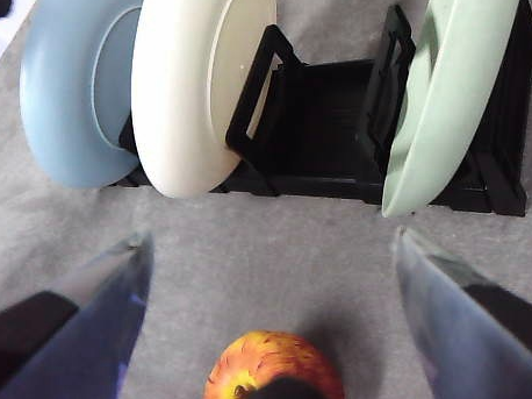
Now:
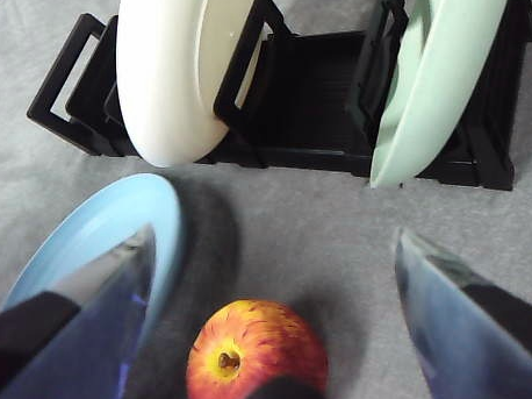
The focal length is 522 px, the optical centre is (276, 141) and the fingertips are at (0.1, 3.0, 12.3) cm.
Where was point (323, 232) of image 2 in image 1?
[336, 260]
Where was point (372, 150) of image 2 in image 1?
[383, 178]
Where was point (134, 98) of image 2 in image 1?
[147, 130]
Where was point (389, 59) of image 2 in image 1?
[398, 88]
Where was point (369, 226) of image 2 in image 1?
[382, 253]
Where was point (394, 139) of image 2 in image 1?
[405, 166]
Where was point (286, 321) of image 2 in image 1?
[301, 352]
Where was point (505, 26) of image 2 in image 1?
[511, 53]
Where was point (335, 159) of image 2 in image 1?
[346, 187]
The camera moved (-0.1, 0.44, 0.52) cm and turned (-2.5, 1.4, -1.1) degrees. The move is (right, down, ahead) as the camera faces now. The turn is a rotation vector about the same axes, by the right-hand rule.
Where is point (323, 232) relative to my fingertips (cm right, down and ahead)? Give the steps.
Same point in image 1: (336, 260)
Lens distortion: small
With the camera's turn undone = (336, 260) rotated by (2.5, -1.4, 1.1) degrees = (321, 237)
Disparity in y = 237 - 232 = 5 px, too small to triangulate
Estimated depth ≈ 35.5 cm
Right of the camera = (x - centre x) * depth / focal length = (323 - 276) * 35.5 / 522 = 3.2 cm
Down from the camera = (y - centre y) * depth / focal length = (232 - 141) * 35.5 / 522 = 6.2 cm
From the fingertips = (right, down, depth) - fingertips = (3.2, 6.2, 35.5) - (0.1, 3.0, 12.3) = (3.1, 3.2, 23.2) cm
Between the fingers? no
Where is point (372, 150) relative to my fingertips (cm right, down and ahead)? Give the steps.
Same point in image 1: (383, 178)
Lens distortion: small
With the camera's turn undone = (383, 178) rotated by (2.5, -1.4, 1.1) degrees = (369, 157)
Disparity in y = 157 - 150 = 7 px, too small to triangulate
Estimated depth ≈ 34.0 cm
Right of the camera = (x - centre x) * depth / focal length = (372 - 276) * 34.0 / 522 = 6.3 cm
Down from the camera = (y - centre y) * depth / focal length = (150 - 141) * 34.0 / 522 = 0.6 cm
From the fingertips = (right, down, depth) - fingertips = (6.3, 0.6, 34.0) - (0.1, 3.0, 12.3) = (6.2, -2.4, 21.7) cm
Between the fingers? no
